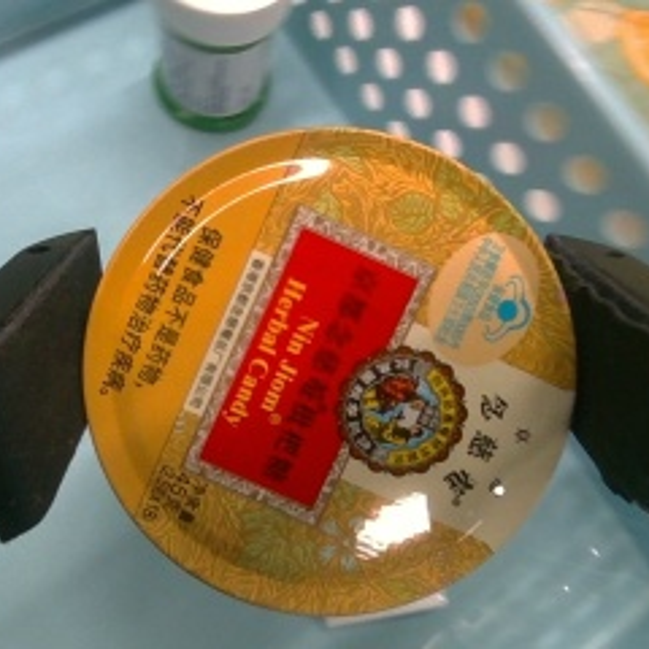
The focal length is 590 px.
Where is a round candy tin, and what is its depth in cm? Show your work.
Location: (328, 350)
Edges: (85, 371), (571, 371)
Size in pixels = 571 - 85 = 486 px
Physical size ≈ 6.4 cm
Depth = focal length · physical size / size in pixels = 590 · 6.4 / 486 = 7.8 cm
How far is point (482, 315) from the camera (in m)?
0.075
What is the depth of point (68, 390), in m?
0.084
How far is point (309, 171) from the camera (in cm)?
7.5
